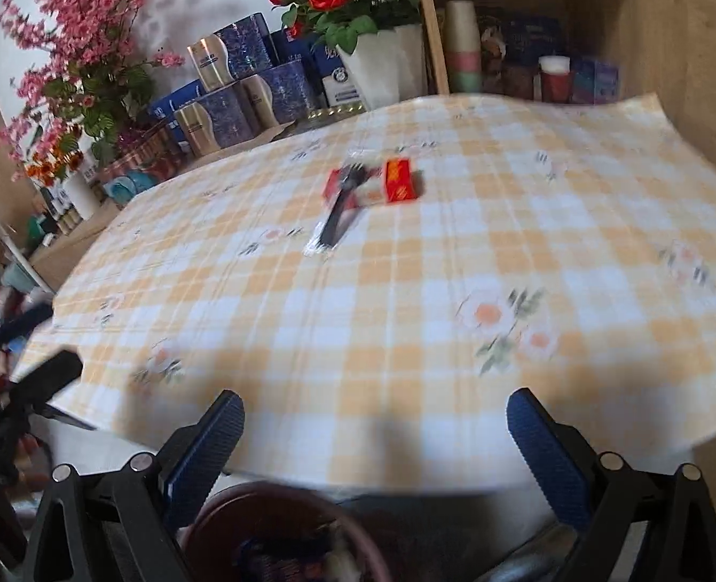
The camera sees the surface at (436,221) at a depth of 11 in.
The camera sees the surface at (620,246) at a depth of 8 in.
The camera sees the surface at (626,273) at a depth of 7 in.
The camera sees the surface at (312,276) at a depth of 11 in.
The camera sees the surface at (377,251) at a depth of 11 in.
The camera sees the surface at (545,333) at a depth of 7 in.
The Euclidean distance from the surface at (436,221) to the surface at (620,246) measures 7 in.
